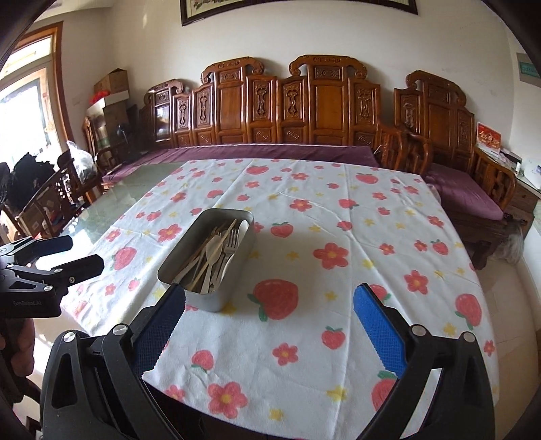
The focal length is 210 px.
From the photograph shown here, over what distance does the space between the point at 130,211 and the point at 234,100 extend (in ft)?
3.834

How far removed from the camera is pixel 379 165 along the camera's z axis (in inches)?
40.01

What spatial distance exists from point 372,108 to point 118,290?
154.5cm

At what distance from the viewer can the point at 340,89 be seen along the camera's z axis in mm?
1087

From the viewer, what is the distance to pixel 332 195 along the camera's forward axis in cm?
56.1

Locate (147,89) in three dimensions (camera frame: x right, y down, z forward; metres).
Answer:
(-1.198, -1.367, 1.443)

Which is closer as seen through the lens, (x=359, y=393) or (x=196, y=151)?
(x=359, y=393)

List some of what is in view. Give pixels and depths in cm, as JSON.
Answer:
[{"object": "grey metal tray", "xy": [176, 253], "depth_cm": 36.4}]

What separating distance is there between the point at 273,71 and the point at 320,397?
166.0 centimetres

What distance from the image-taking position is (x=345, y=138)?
4.038 feet

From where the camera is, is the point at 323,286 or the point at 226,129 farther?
the point at 226,129

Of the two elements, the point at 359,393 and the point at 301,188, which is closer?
the point at 359,393

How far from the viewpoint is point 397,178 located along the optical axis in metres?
0.634

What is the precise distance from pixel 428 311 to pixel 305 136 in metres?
1.295

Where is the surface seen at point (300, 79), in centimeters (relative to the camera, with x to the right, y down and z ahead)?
(20.9, -100.4, 113.8)

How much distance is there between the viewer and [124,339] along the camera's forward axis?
0.199 ft

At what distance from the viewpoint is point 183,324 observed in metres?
0.295

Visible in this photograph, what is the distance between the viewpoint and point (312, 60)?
1.034m
